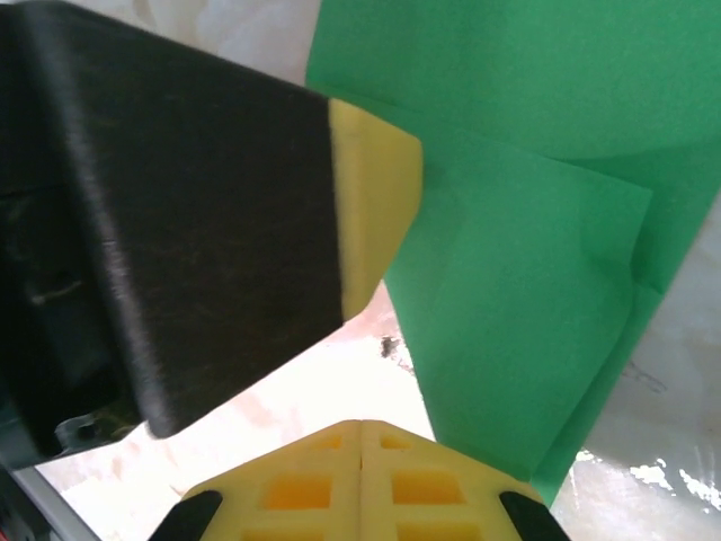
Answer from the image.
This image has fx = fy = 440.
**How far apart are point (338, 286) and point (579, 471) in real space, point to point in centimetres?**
My estimate is 7.3 centimeters.

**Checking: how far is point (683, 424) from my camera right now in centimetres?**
8.5 centimeters from the camera.

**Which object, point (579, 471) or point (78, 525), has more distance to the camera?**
It would be point (78, 525).

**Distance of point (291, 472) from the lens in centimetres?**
I'd say 7.0 centimeters.

